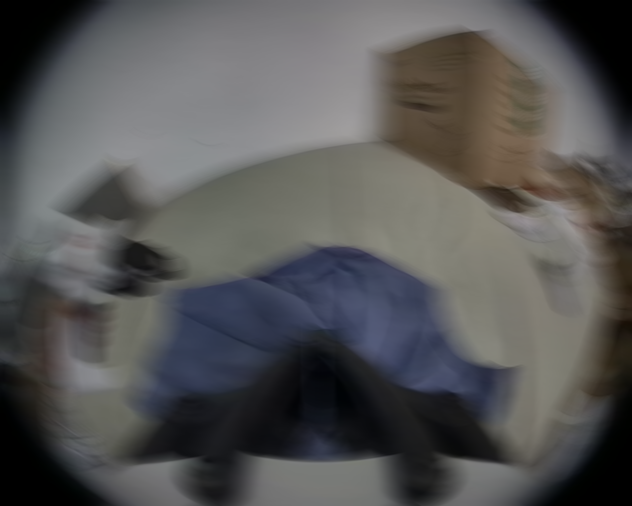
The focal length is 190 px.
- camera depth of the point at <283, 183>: 529 millimetres
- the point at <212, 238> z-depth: 389 millimetres
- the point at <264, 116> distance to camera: 707 millimetres
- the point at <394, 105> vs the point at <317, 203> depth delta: 235 millimetres
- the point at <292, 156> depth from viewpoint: 743 millimetres
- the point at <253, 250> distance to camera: 336 millimetres
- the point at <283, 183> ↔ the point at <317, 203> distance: 175 millimetres
